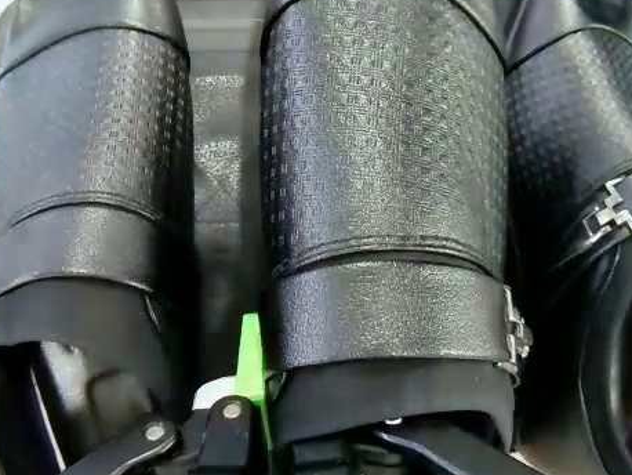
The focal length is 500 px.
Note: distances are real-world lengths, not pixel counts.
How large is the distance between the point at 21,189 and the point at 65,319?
55mm

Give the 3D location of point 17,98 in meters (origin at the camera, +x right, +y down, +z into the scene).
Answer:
(-0.107, -0.049, 0.152)

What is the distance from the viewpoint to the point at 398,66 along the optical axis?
12.0 cm

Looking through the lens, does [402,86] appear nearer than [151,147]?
Yes

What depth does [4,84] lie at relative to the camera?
158 mm

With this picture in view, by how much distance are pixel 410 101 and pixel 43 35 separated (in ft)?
0.454

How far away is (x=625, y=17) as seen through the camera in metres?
0.201

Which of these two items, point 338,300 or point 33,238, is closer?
point 338,300

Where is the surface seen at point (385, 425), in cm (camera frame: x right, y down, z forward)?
(1.4, 3.8, 9.5)

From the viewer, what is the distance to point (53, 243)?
0.405 ft

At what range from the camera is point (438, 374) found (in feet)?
0.318

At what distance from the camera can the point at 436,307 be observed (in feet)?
0.335

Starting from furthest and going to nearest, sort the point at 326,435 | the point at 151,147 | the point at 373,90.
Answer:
1. the point at 151,147
2. the point at 373,90
3. the point at 326,435

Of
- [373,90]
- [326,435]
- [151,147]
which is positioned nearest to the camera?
[326,435]

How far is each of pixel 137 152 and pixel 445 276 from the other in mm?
97

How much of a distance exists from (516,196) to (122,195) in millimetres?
160

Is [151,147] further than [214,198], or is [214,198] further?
[214,198]

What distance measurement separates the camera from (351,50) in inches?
4.72

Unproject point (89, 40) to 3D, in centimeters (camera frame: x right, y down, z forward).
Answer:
(-7.8, -6.8, 15.2)

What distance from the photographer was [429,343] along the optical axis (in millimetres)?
98

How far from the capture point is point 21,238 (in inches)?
4.97

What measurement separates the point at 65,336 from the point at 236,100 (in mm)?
127

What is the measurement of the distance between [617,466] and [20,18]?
30.3 centimetres
